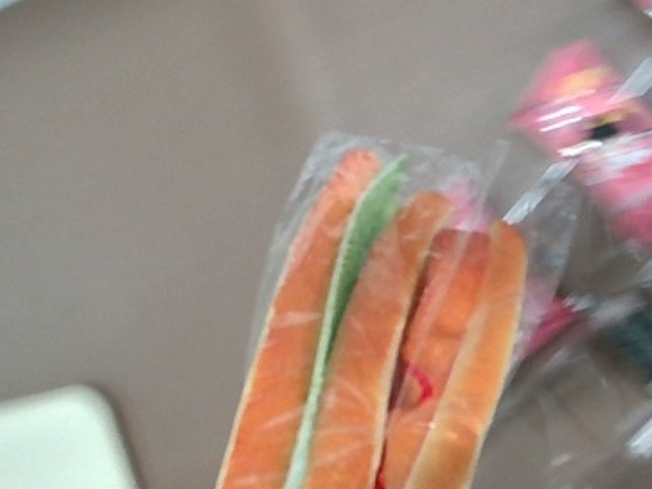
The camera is 20 in above the table.
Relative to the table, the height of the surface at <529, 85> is 0 in.
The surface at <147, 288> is 0 in above the table.
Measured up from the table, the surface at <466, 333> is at 15 in.
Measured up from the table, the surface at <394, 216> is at 15 in.
